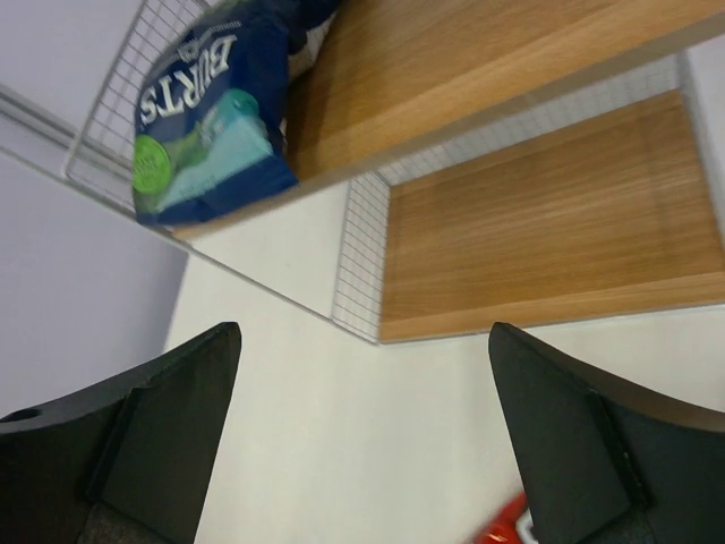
The left/right displacement of the larger blue bag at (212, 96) relative to the tool tip is 7 centimeters left.
The camera is separated from the larger blue bag by 20 centimeters.
